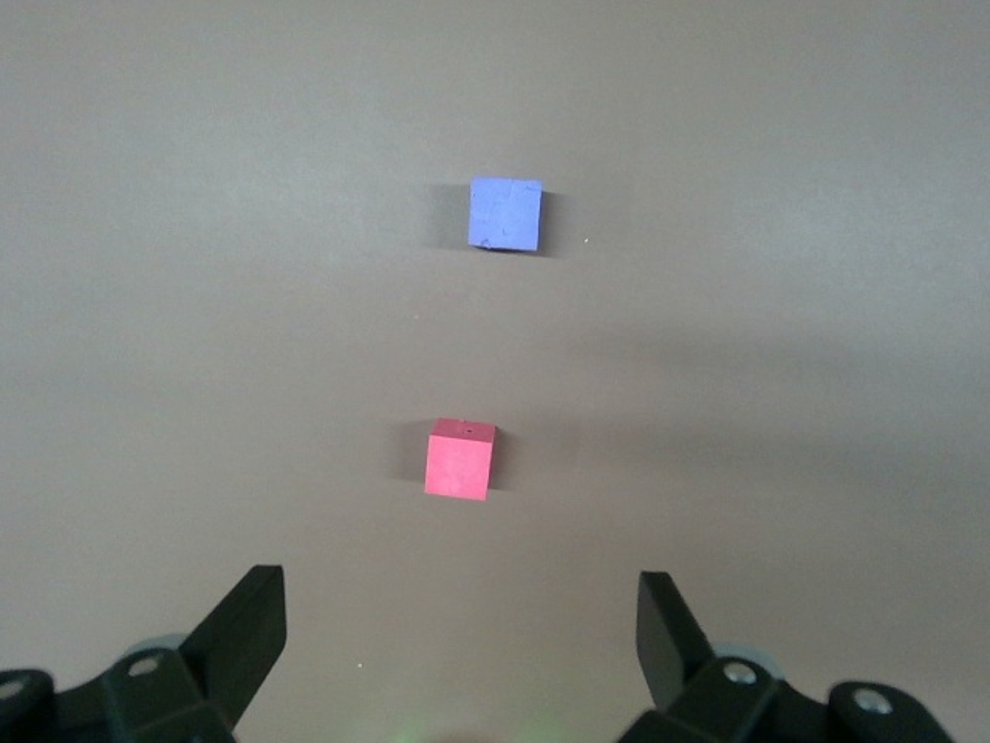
How far off is the blue-purple cube located at (x=503, y=223) from the hand's fingertips? Measure in meters. Leave out the unit.
Answer: 0.411
How far are the fingers' ends from the red-pink cube located at (x=458, y=455)? Measure in meters. Leave out the unit.
Answer: 0.407
